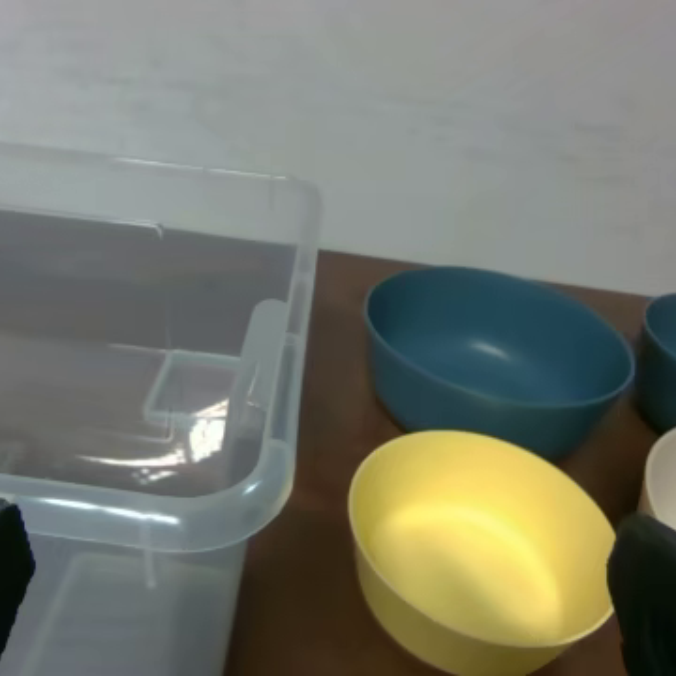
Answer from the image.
(1) State the lateral offset of the blue bowl at column 500, row 363 with respect to the gripper tips. (in inches) Answer in a sentence.
Solution: Taken left-right from the claw, the blue bowl at column 500, row 363 is located 5.6in right.
(2) Can you confirm the round yellow bowl at column 485, row 536 lies to the right of the end effector? (yes/no)
Solution: Yes.
(3) After going 10in forward, am I still short of the round yellow bowl at column 485, row 536? (yes/no)
Solution: No.
(4) How much reach is still needed along the approach axis to get level with the blue bowl at column 500, row 363? (in inches) Answer in a sentence.
Solution: Counting only the direction the gripper points, the blue bowl at column 500, row 363 is ahead of the jaw tips by 13.5in.
